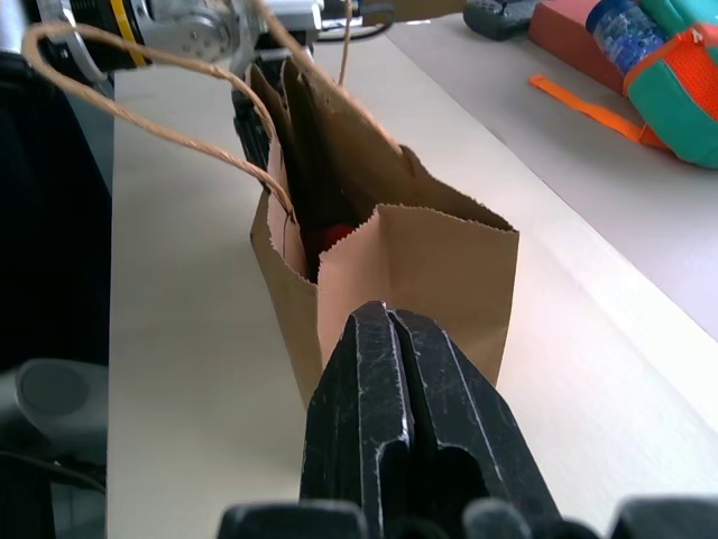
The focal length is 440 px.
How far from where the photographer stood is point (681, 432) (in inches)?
9.59

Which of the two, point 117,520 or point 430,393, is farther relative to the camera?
point 117,520

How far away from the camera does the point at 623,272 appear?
32.6 centimetres

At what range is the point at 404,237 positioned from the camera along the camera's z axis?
16.6 cm

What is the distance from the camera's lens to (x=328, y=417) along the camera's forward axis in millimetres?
61

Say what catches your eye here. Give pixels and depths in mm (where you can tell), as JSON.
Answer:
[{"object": "paper bag", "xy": [426, 264], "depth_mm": 169}, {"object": "red toy", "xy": [333, 236]}]

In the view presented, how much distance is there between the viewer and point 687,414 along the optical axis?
250mm

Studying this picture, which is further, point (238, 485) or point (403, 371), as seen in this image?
point (238, 485)

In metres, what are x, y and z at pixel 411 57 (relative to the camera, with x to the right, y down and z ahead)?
(0.077, -0.286, 0.583)

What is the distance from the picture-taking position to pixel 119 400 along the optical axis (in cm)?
25.5

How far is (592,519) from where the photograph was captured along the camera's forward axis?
0.215m

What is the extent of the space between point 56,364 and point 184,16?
34.1 centimetres

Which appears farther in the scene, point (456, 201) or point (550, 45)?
point (550, 45)

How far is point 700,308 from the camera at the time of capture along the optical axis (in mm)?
302

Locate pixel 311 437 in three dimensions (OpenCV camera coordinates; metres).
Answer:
(-0.006, 0.023, 0.061)

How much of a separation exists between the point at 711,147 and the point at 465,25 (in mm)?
410

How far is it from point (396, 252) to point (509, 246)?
0.135ft

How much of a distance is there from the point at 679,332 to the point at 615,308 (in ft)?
0.133
